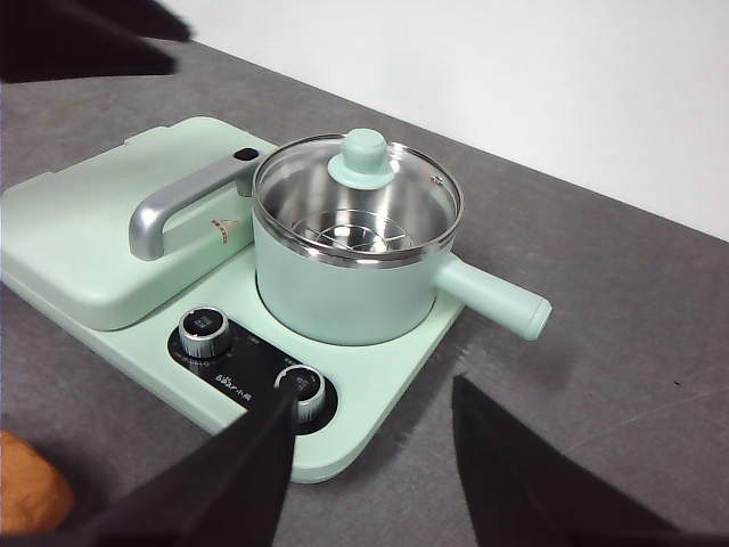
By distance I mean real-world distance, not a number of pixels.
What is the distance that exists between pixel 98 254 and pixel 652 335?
1.655 feet

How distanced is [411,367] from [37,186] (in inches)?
13.59

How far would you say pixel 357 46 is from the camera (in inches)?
31.23

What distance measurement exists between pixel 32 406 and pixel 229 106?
523 mm

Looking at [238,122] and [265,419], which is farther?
[238,122]

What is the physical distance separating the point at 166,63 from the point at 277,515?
222 millimetres

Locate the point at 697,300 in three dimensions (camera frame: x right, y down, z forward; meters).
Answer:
(0.354, 0.031, 0.565)

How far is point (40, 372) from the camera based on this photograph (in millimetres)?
401

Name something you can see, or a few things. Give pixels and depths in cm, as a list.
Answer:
- steamer (347, 268): 33.4 cm

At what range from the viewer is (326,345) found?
1.260 ft

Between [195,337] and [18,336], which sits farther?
[18,336]

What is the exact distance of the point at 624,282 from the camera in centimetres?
57.3

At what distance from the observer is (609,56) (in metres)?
0.631

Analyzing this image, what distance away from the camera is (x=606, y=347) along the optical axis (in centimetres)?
49.6

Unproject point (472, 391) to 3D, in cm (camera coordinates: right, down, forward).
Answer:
(2.1, 2.6, 11.2)

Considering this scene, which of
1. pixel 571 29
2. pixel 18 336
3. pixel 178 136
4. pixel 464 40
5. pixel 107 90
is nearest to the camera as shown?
pixel 18 336

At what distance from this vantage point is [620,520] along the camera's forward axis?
6.8cm

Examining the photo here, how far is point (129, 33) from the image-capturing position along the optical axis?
0.236 m
